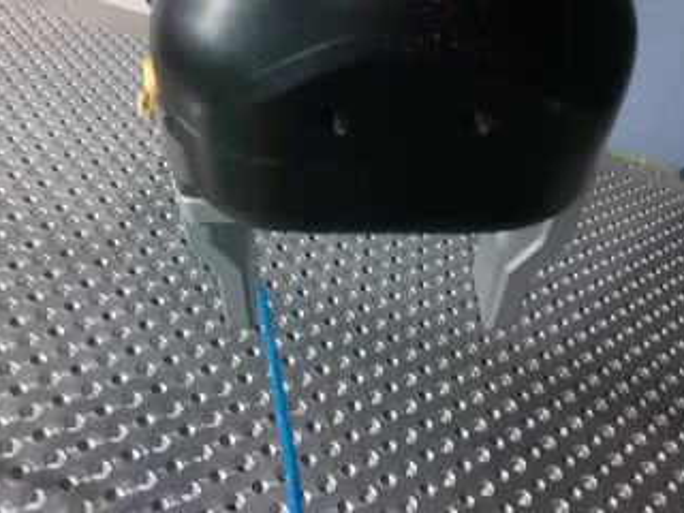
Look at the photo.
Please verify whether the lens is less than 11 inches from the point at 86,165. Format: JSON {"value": false}
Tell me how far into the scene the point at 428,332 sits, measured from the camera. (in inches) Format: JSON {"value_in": 15.9}
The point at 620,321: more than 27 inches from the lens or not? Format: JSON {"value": false}
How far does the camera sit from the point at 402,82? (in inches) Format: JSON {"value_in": 2.9}
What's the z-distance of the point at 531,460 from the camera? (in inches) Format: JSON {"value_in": 13.8}
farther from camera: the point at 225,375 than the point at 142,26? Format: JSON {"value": false}
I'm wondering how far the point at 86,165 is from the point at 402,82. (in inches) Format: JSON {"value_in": 16.5}
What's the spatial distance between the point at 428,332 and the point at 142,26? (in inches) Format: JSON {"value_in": 17.4}
